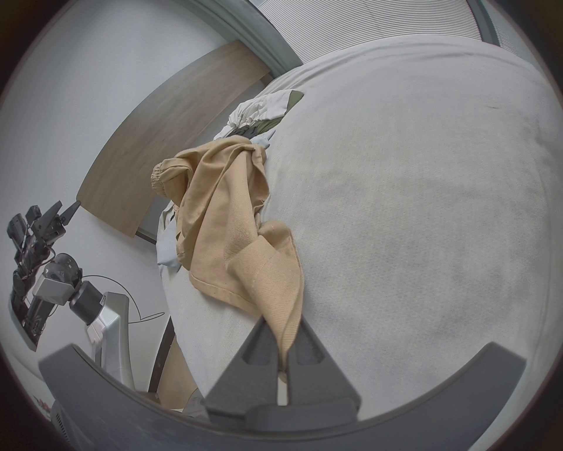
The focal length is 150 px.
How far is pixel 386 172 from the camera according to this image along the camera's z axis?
11.5cm

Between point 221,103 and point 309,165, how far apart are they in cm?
97.8

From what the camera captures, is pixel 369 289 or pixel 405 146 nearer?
pixel 369 289

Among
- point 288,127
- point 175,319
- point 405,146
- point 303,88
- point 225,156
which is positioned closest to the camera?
point 405,146

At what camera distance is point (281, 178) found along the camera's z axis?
0.676 ft

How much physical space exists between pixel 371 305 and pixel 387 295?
12mm

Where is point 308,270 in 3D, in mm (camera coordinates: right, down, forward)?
(22, 37, 122)

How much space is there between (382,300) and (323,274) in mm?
47

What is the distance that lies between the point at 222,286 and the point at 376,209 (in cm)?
15.8

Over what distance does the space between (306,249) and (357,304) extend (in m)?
0.061

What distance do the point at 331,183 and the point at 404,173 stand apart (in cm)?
7.0

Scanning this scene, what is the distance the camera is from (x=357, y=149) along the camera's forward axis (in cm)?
14.6

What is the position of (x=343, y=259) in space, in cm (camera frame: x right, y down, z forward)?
(4.7, 2.5, 10.9)

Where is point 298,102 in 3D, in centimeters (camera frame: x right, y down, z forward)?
(4.4, -31.4, 32.0)

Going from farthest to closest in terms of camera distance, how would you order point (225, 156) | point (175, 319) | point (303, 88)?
point (303, 88) → point (175, 319) → point (225, 156)

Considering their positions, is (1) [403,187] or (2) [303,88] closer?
(1) [403,187]

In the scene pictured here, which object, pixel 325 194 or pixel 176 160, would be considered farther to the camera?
pixel 176 160

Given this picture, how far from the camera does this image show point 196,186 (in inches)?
7.26

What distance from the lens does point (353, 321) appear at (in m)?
0.084

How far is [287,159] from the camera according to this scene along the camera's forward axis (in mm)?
219

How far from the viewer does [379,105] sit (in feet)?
0.502

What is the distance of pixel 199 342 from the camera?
0.153 meters

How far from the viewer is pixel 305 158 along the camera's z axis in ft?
0.640
